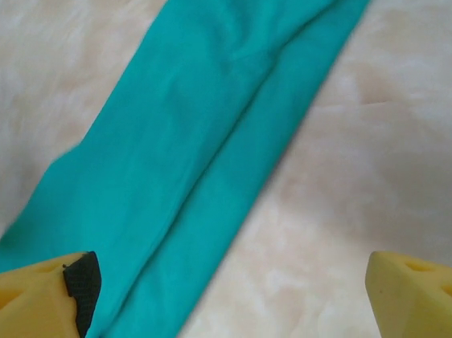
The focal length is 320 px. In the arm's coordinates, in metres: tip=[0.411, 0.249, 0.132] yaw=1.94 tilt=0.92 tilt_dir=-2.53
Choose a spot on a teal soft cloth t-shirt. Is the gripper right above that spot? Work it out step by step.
Teal soft cloth t-shirt: at (158, 187)
Going straight down, the gripper lands at: (290, 281)
Gap right in the picture ≈ -0.095 m
Gap up in the picture ≈ 0.069 m
Picture right, in the arm's axes = (cos(yaw), sin(yaw)) = (cos(1.94), sin(1.94)) = (-0.361, 0.933)
Picture up, in the arm's axes = (-sin(yaw), cos(yaw)) = (-0.933, -0.361)
Move = gap right * picture right + gap up * picture up = -0.095 * (-0.361, 0.933) + 0.069 * (-0.933, -0.361) = (-0.030, -0.114) m
Target = tip + move = (0.411, 0.249) + (-0.030, -0.114) = (0.381, 0.135) m
Length of the move = sqrt((-0.030)^2 + (-0.114)^2) = 0.118 m
Lined up (within 0.02 m)? 0.118 >= 0.02, so no
